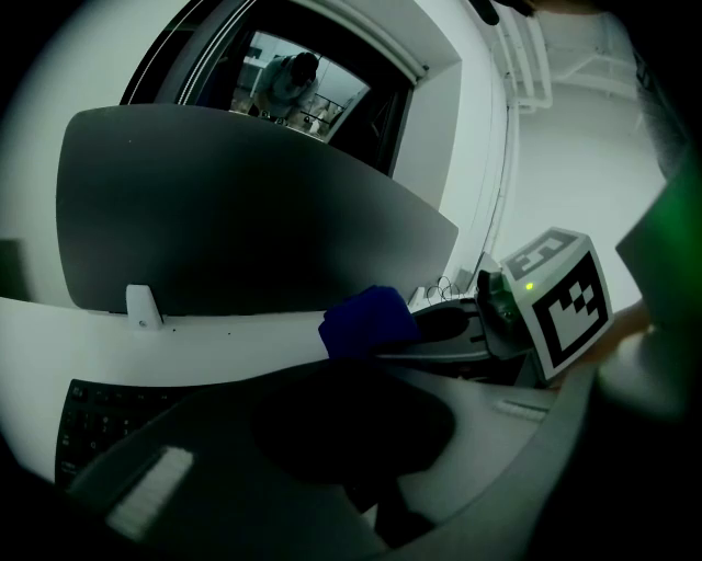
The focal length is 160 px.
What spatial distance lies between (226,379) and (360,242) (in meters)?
0.257

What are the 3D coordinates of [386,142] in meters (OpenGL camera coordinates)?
(0.165, 0.583, -0.588)

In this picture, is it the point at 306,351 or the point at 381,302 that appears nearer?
the point at 381,302

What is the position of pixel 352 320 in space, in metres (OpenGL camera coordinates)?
(0.004, -0.038, -0.144)

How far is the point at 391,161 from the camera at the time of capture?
58.9 cm

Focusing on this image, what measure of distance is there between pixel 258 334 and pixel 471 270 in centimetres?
134.6

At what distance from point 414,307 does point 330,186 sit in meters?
0.372

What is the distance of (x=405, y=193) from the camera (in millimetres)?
278

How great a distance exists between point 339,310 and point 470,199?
2.790 ft

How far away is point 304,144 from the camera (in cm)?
16.1

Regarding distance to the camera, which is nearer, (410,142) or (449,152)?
(449,152)

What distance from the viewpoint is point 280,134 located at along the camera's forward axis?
0.142m

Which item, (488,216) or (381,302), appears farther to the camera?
(488,216)

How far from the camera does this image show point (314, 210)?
0.205 meters

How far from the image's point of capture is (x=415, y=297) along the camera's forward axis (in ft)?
1.434

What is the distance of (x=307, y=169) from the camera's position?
177 mm

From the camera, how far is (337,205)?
218mm

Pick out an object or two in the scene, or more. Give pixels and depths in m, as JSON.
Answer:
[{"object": "cloth", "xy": [368, 319], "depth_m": 0.143}]
